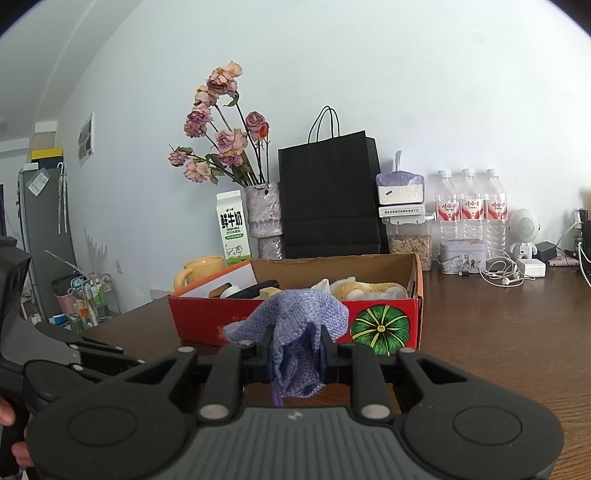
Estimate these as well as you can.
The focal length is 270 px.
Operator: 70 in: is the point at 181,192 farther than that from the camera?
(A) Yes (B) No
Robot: (B) No
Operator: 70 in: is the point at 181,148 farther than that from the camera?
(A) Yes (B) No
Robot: (B) No
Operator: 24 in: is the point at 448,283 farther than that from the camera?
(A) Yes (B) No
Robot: (B) No
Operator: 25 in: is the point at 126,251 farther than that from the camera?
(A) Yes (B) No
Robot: (A) Yes
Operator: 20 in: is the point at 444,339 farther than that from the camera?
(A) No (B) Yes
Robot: (A) No
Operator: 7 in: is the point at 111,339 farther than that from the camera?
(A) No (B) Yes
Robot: (B) Yes
